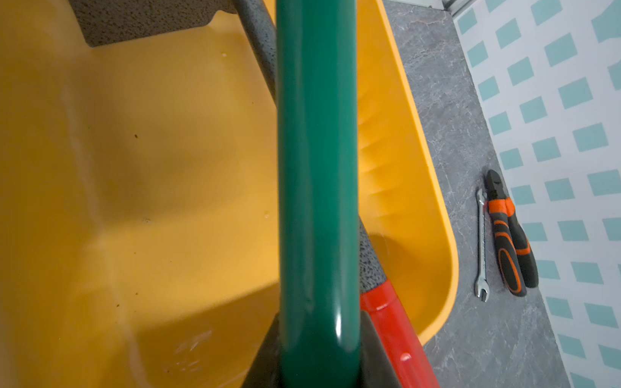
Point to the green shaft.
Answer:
(316, 164)

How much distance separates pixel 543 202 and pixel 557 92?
15.8 centimetres

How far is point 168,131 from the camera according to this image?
0.191 meters

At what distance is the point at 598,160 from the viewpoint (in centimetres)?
33.0

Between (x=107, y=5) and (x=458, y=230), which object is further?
(x=458, y=230)

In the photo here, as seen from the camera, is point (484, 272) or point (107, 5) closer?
point (107, 5)

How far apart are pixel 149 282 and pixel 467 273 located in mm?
334

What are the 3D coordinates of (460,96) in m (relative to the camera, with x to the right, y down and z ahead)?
(0.226, -0.137, 0.370)

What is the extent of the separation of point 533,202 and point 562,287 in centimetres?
13.5

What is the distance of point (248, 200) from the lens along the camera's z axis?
0.682ft

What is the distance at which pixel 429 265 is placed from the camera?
0.696ft

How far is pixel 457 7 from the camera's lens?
42.3cm

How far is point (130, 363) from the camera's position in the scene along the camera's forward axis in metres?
0.155

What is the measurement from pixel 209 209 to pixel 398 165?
167 millimetres

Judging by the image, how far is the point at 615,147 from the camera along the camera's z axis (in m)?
0.314

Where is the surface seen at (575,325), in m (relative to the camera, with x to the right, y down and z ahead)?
(0.427, 0.199, 0.395)

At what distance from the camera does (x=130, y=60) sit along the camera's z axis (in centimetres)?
18.9

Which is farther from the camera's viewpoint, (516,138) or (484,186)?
(516,138)
